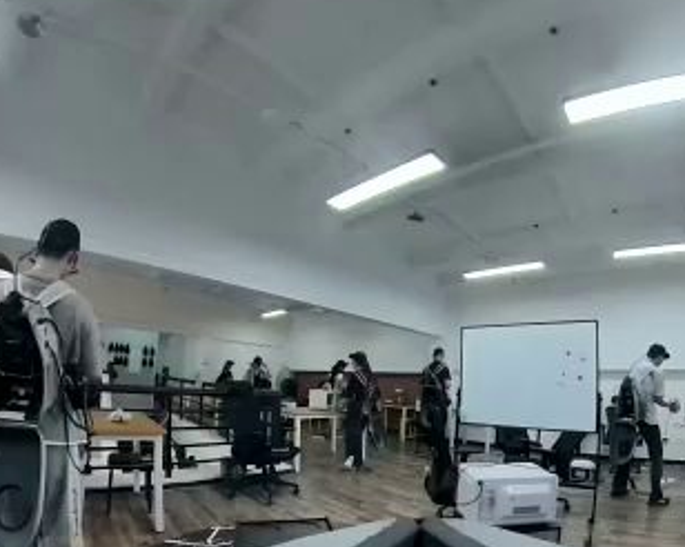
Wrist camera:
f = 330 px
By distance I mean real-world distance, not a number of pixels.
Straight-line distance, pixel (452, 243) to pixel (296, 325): three hundred six centimetres.
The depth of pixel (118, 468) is two hundred twenty-six centimetres.
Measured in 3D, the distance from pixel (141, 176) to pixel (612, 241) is five hundred seventy-five centimetres.
